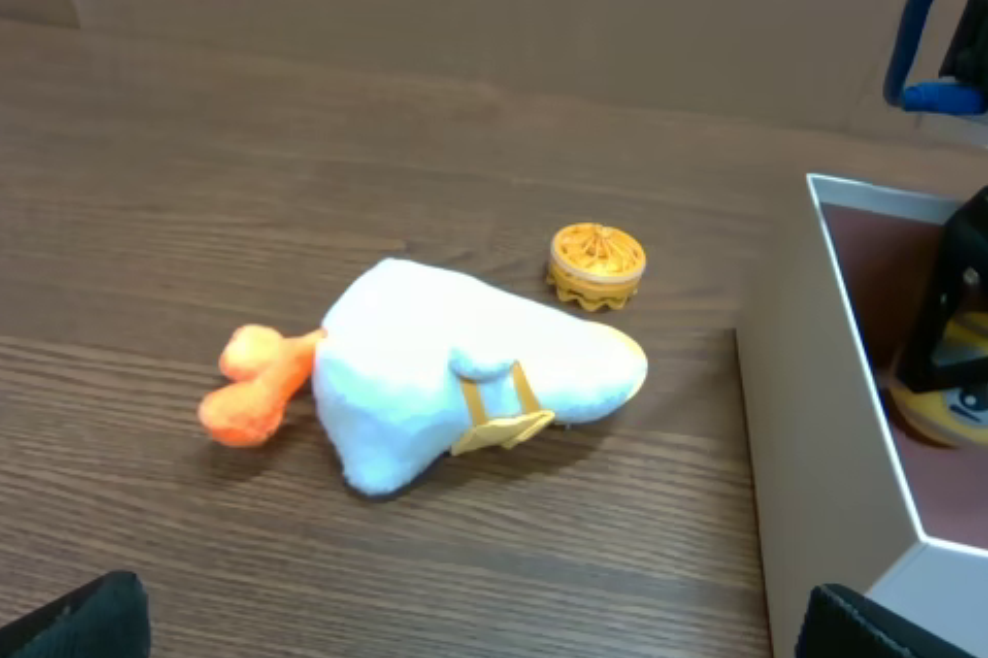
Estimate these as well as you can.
Q1. Going 3.7in along the direction the fingers point: short of the yellow toy at (x=978, y=415) still?
Options: No | Yes
A1. Yes

Q2. Side offset from my fingertips to the yellow toy at (x=978, y=415)?
Options: 8in left | 8in right
A2. 8in right

